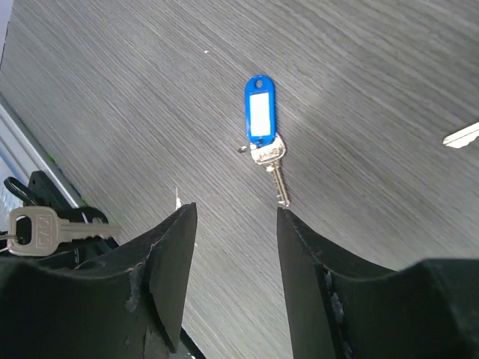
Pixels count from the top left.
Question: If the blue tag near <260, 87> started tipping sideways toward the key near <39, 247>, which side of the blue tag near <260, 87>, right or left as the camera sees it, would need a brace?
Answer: Left

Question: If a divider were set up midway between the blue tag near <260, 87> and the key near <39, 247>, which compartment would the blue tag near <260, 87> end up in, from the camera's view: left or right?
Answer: Right

